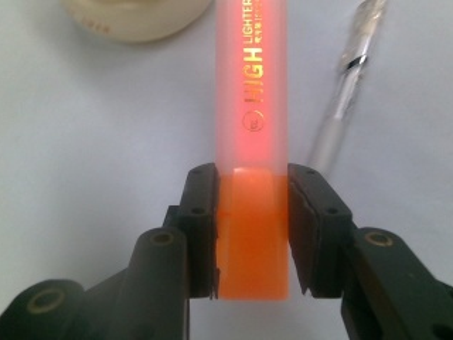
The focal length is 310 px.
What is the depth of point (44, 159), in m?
0.173
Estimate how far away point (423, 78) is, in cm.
17.4
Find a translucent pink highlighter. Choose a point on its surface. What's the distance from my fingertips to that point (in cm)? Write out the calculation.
Where the fingertips would meet: at (247, 187), depth ≈ 11.2 cm
Translucent pink highlighter: at (249, 106), depth ≈ 8.4 cm
Ahead = object depth − fingertip depth = 8.4 − 11.2 = -2.8 cm
Right of the fingertips ≈ -0.2 cm
Down from the fingertips ≈ -2.4 cm
Straight-line distance = √(ahead² + right² + down²) = √((-2.8)² + (-0.2)² + (-2.4)²) = 3.7 cm
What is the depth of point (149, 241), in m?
0.066
